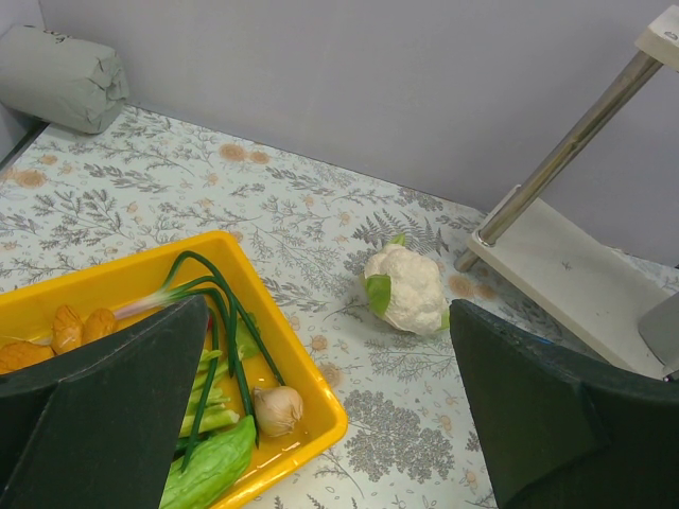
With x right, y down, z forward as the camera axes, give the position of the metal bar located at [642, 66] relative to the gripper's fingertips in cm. (28.1, -19.1, 22.0)
